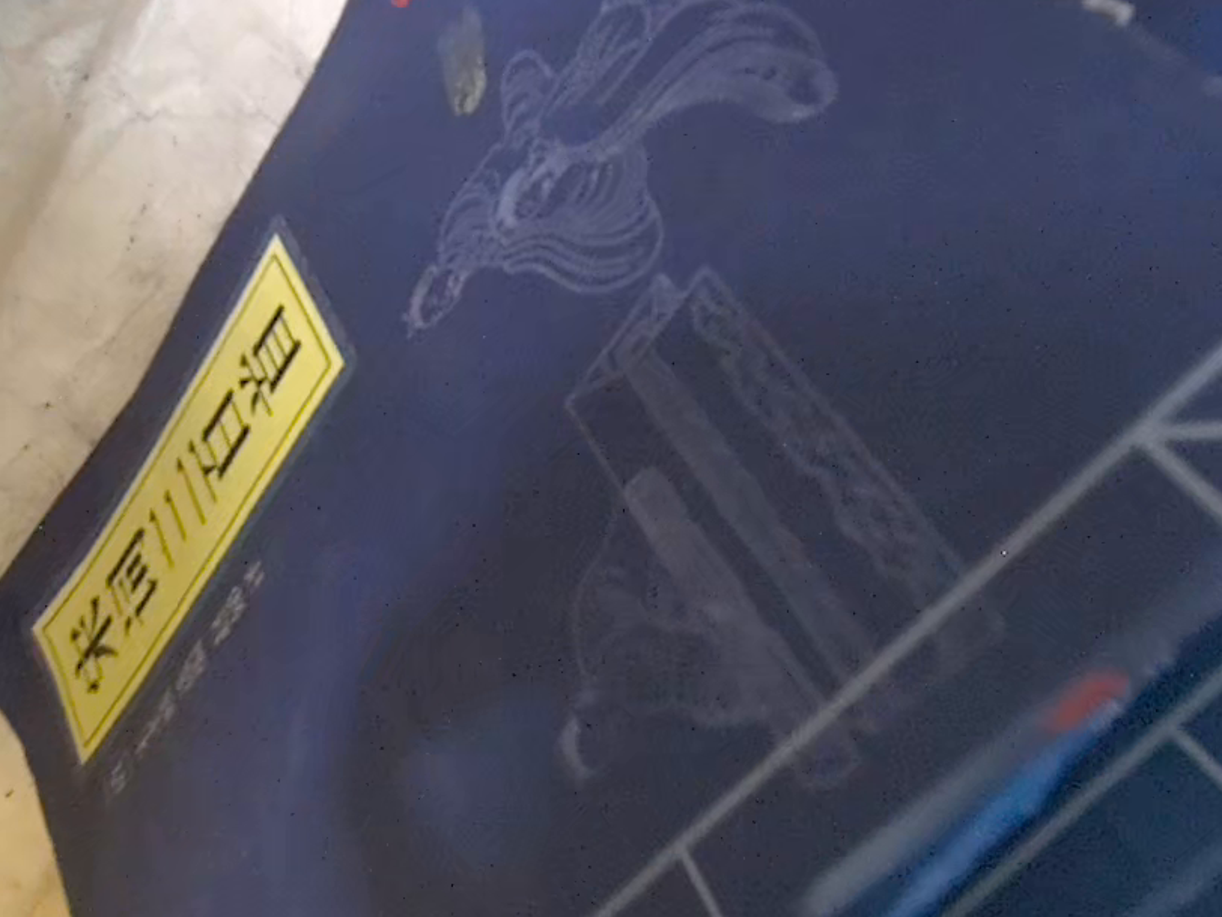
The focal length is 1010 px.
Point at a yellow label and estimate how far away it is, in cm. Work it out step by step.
Position in the image: (267, 378)
Edges: (63, 704), (312, 298)
Size in pixels = sqrt((312 - 63)^2 + (704 - 298)^2) = 476 px
Physical size: about 7.3 cm
Distance from the camera = focal length * physical size / size in pixels = 1010 * 7.3 / 476 = 15.5 cm
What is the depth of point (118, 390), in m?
0.188
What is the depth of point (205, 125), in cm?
16.8
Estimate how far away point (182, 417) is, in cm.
15.7
